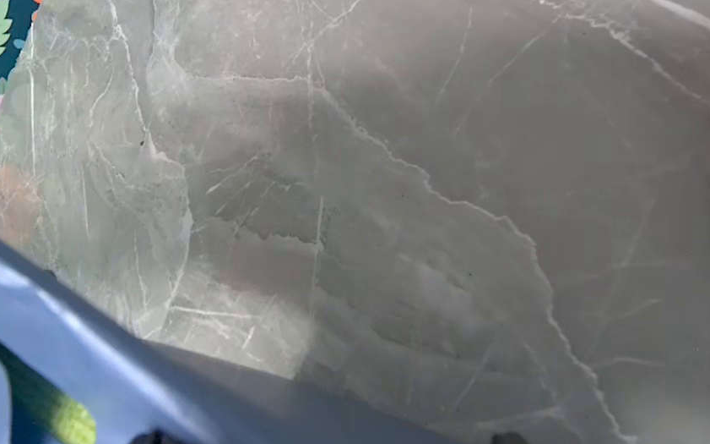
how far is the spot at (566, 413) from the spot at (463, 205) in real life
2.9 in
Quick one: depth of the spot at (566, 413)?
7.5 in
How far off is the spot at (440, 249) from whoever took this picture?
8.9 in
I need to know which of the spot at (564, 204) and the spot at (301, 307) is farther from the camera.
the spot at (301, 307)
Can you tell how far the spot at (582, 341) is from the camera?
7.5 in
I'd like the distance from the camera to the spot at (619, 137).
7.7 in
